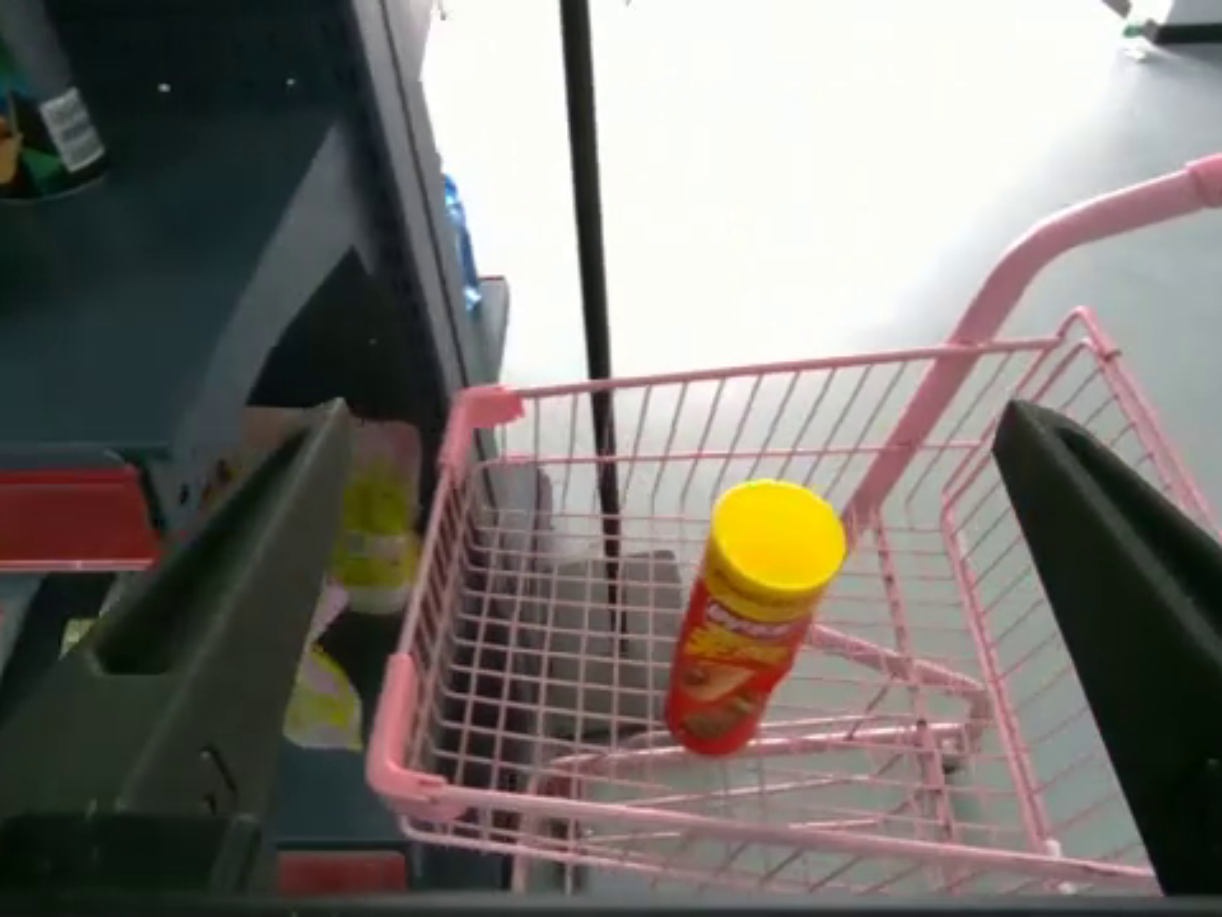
The real-world width of the carted can seen at x=749, y=612 is close to 61 millimetres.
Seen from the camera, the carted can seen at x=749, y=612 lies at a depth of 410 millimetres.
